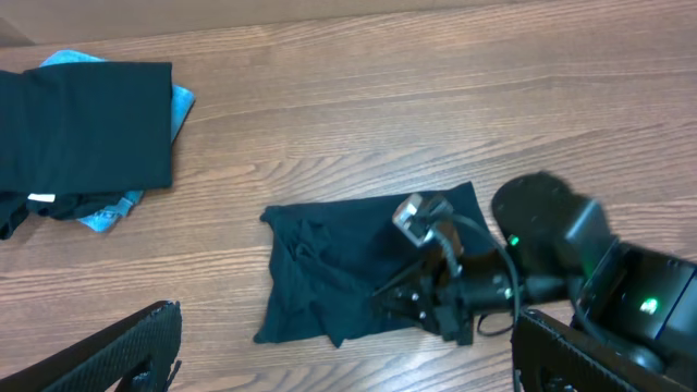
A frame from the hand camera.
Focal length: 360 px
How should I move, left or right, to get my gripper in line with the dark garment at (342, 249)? left
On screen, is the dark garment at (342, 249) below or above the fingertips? above
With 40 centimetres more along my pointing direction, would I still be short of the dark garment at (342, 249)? no
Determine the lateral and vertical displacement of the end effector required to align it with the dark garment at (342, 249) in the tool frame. left by 1.0 centimetres / down by 20.5 centimetres
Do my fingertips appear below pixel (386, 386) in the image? no
